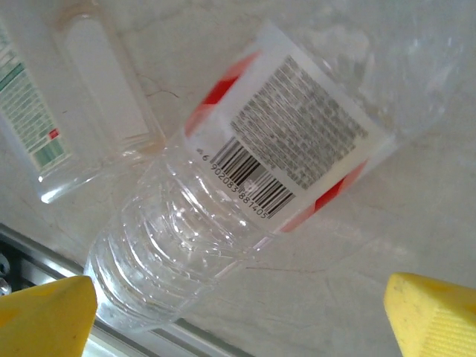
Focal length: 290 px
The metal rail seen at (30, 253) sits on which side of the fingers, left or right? Left, I think.
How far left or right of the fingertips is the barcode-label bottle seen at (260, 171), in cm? Best guess: 0.7 cm to the right.
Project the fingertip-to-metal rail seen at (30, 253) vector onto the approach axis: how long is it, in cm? 13.1 cm.
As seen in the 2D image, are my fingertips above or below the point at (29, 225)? In the 2D image, the fingertips are below the point at (29, 225).
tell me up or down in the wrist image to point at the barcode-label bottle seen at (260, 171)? Move up in the image.
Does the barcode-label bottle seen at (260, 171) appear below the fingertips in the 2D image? No.
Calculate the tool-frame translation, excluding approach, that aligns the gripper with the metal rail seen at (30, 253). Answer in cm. To line the gripper up with the metal rail seen at (30, 253) in its own frame, it should move 18.2 cm to the left and 9.9 cm down.
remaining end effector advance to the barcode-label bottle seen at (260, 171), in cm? The barcode-label bottle seen at (260, 171) is 1.7 cm ahead.
